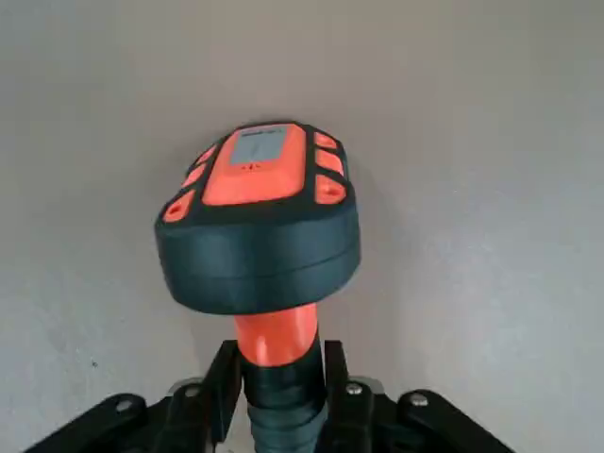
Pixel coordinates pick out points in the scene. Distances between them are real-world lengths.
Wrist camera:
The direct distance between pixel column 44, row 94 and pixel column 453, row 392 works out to 26.6 centimeters.
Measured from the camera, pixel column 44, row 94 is 17.9 centimeters away.
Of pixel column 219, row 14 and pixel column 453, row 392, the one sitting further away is pixel column 453, row 392.
